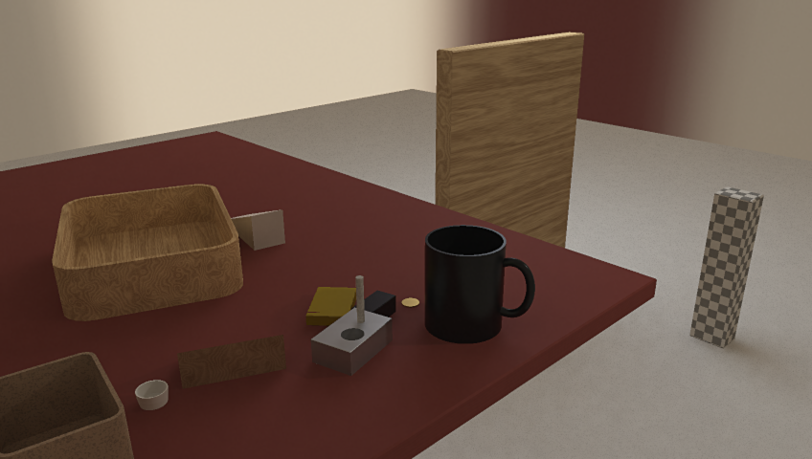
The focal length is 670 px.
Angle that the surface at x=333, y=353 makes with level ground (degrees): 89
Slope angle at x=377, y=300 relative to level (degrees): 1
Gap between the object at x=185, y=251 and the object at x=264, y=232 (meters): 0.012
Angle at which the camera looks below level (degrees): 22
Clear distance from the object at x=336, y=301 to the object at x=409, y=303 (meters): 0.058
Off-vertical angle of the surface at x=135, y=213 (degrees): 0
